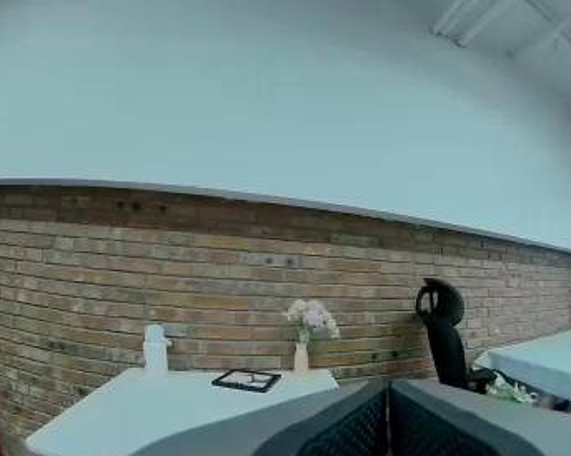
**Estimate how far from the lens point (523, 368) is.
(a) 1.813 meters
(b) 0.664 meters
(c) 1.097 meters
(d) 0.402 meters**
(b)

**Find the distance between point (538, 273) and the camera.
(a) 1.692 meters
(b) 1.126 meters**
(b)

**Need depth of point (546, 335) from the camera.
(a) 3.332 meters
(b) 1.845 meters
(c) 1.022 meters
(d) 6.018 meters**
(c)

